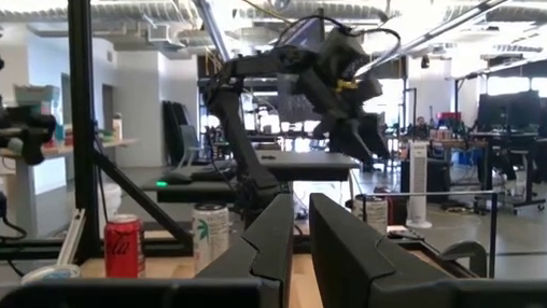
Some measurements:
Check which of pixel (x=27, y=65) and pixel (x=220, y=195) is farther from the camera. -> Pixel (x=27, y=65)
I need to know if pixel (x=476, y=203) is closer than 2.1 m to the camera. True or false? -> False
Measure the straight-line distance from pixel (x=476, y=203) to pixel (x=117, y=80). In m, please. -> 5.40 m
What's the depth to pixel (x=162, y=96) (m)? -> 5.22 m
